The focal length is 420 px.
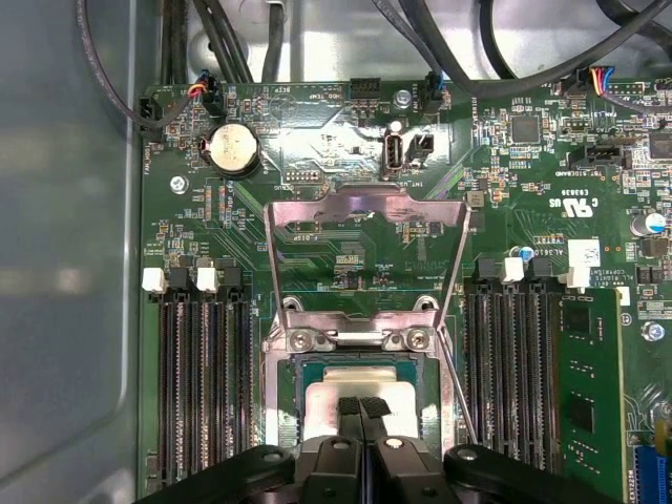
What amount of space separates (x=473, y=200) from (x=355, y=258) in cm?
5.4

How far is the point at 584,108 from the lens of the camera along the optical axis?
0.577 ft

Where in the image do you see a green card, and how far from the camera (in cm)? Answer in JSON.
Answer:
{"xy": [588, 378], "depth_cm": 14.7}

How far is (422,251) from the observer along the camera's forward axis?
0.172 metres

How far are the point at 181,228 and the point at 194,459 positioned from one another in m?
0.094

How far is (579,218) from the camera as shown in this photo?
17.3cm

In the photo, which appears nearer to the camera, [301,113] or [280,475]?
[280,475]

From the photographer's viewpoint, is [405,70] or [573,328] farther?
[405,70]

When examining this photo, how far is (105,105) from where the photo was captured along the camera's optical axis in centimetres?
15.2

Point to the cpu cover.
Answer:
[368,205]

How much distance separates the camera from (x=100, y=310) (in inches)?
5.84

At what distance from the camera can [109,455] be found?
0.152m

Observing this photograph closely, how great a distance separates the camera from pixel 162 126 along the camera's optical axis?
0.524 ft

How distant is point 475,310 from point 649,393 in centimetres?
7.9

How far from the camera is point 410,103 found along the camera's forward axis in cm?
17.6

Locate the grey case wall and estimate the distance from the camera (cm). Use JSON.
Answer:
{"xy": [63, 264], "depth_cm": 12.9}

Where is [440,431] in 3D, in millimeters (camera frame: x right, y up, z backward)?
(43, -69, -165)

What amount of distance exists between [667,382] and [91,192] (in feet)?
0.765

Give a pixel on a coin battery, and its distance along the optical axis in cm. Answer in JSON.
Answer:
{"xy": [234, 149], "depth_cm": 16.9}

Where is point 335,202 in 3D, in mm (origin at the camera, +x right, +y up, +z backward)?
(1, 16, -124)
